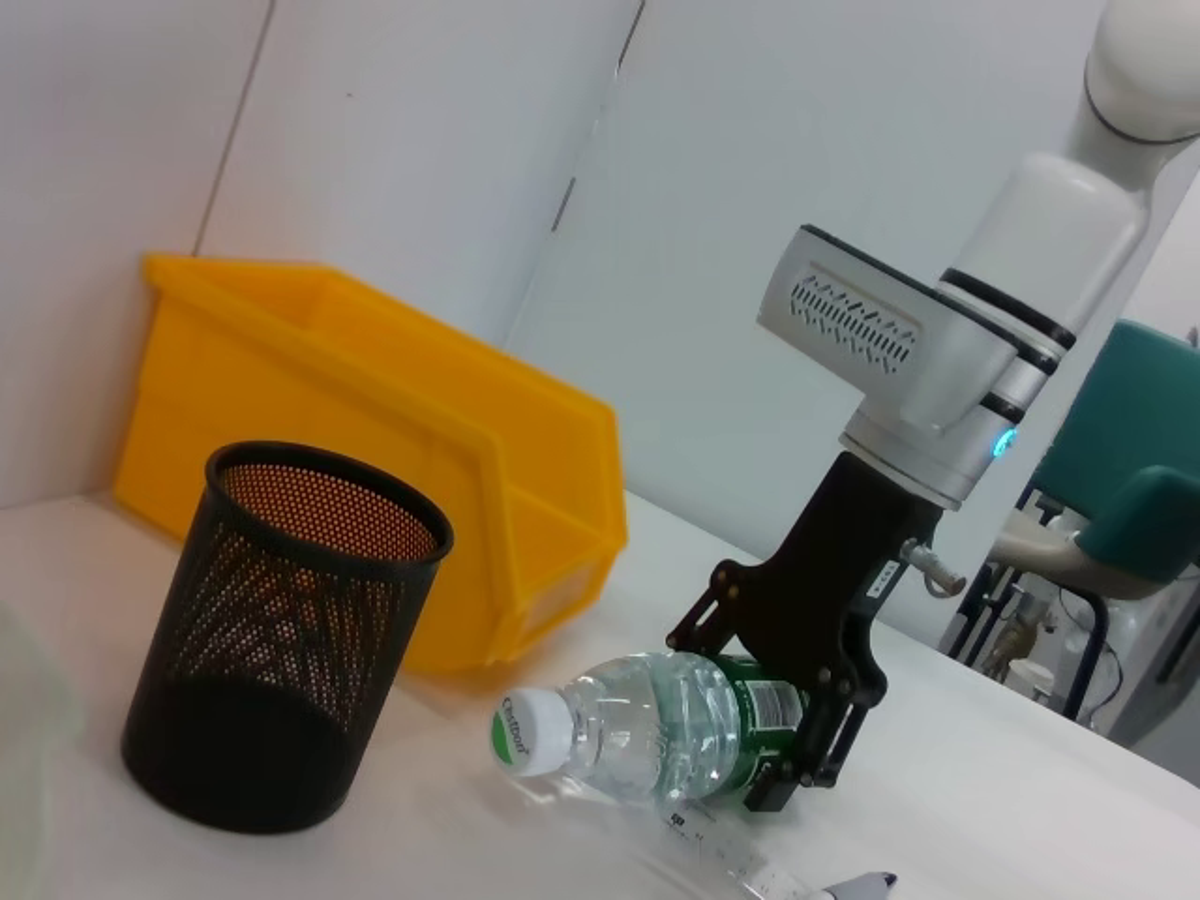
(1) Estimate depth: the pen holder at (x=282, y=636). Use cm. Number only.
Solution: 35.0
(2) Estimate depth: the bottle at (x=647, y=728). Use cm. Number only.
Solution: 44.3
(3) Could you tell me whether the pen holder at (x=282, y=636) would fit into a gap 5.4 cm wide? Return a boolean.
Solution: False
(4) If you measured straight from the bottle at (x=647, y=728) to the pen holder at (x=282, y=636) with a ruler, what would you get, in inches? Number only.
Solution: 6.2
